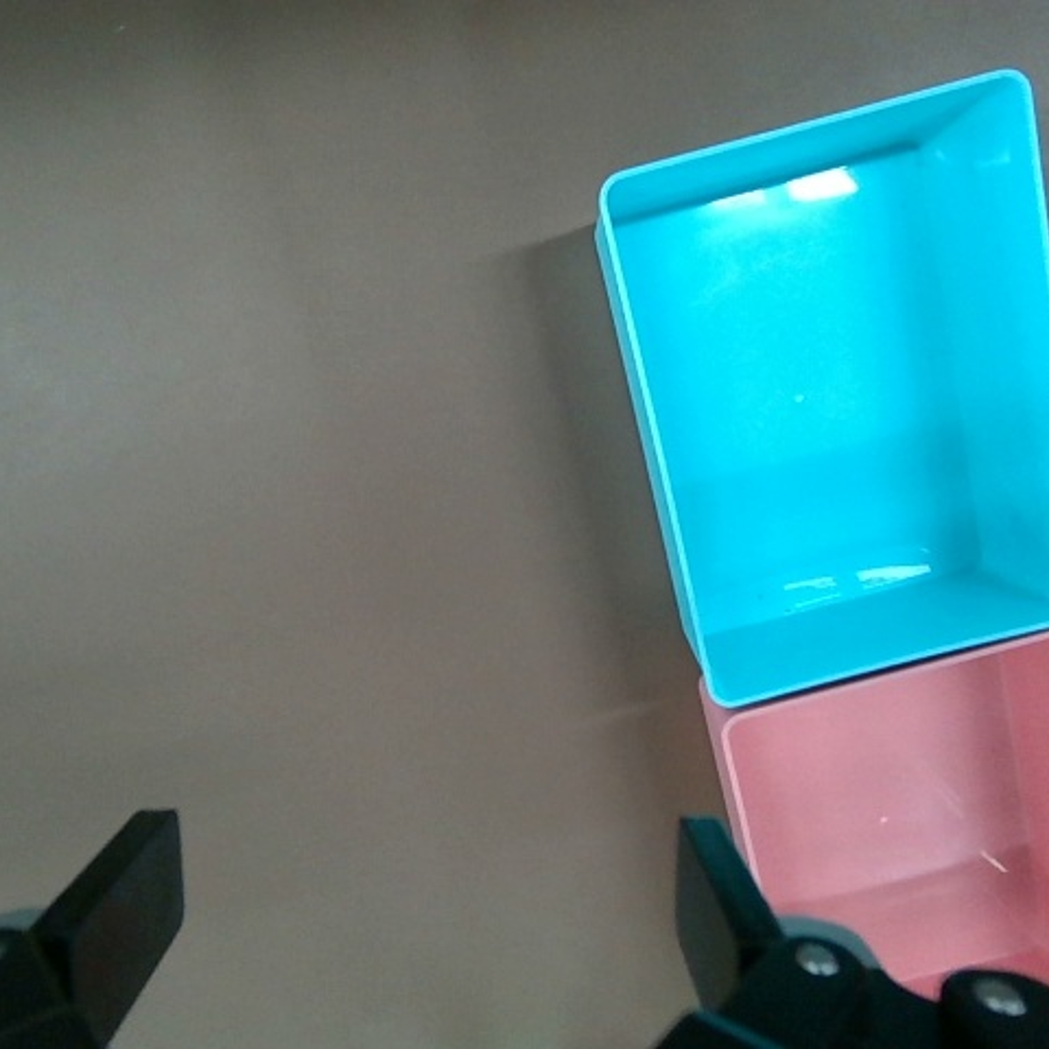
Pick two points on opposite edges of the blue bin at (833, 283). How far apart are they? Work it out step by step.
Actual size ≈ 32.1 cm
Edge pixels: (804, 124), (924, 655)
Size in pixels = √((924 − 804)² + (655 − 124)²) = 544 px
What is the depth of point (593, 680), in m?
0.62
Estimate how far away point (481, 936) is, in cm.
65.4
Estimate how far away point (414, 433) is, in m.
0.58
